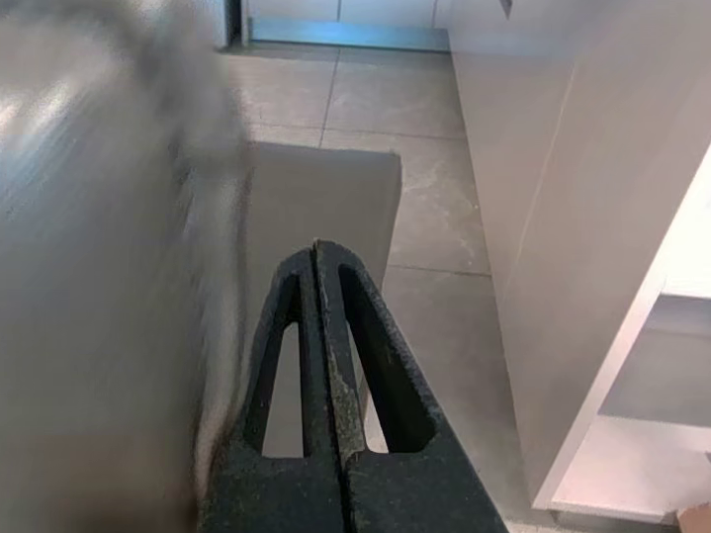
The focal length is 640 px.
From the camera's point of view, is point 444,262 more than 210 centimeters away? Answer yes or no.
No.
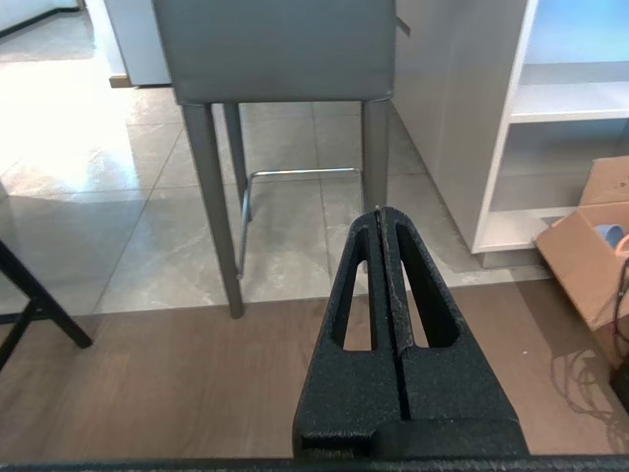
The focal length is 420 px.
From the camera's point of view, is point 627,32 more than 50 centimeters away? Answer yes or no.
Yes.
